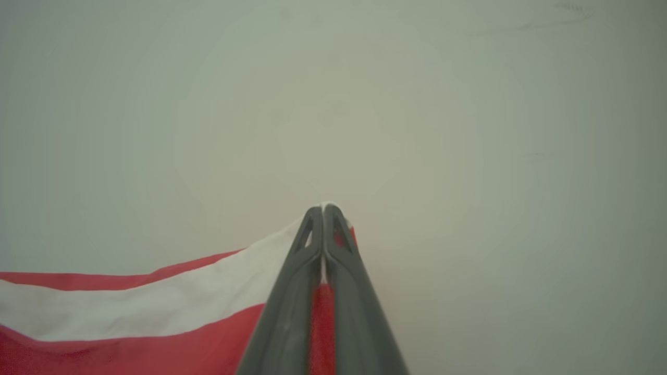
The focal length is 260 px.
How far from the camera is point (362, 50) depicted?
0.699ft

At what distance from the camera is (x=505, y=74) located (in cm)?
19.2

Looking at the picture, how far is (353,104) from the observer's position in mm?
208

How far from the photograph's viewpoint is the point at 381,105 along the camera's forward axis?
0.203m

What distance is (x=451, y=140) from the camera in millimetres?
192

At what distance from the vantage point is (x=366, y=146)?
20.0 centimetres
